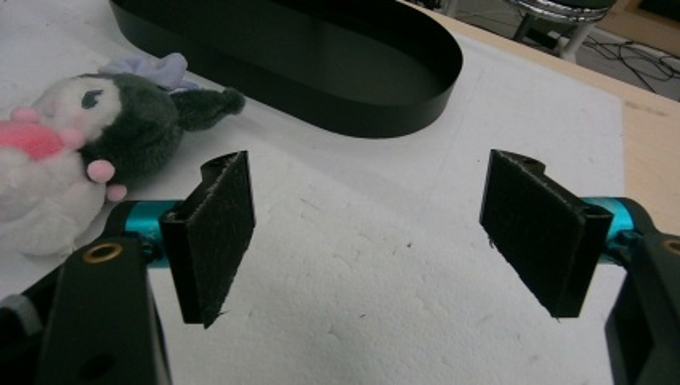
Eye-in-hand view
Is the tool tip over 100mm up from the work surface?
No.
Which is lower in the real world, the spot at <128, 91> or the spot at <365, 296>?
It's the spot at <365, 296>.
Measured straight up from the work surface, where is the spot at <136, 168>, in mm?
Its height is 25mm.
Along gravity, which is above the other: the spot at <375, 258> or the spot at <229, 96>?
The spot at <229, 96> is higher.
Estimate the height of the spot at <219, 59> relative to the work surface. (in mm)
Its height is 22mm.
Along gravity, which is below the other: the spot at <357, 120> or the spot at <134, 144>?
It's the spot at <357, 120>.
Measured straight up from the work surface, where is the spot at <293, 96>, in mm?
Its height is 17mm.
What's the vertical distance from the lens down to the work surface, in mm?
The camera is at 164mm.
